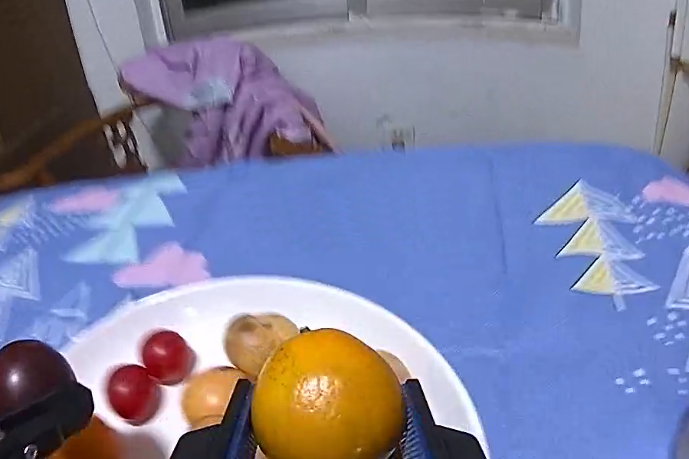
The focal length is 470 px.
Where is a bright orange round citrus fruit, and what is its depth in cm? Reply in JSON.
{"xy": [328, 403], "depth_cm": 10.1}
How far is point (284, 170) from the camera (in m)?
0.443
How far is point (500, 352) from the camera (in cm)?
26.7
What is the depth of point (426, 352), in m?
0.232
